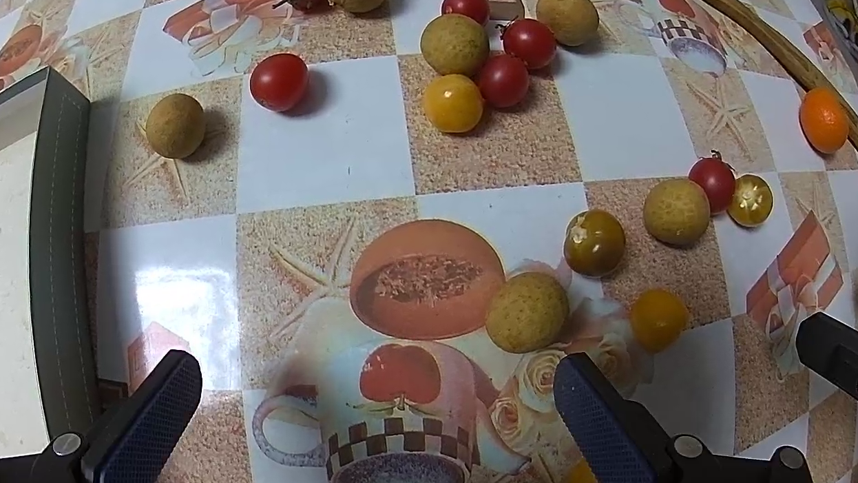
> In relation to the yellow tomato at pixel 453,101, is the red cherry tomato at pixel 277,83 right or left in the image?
Left
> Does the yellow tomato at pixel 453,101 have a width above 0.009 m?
Yes
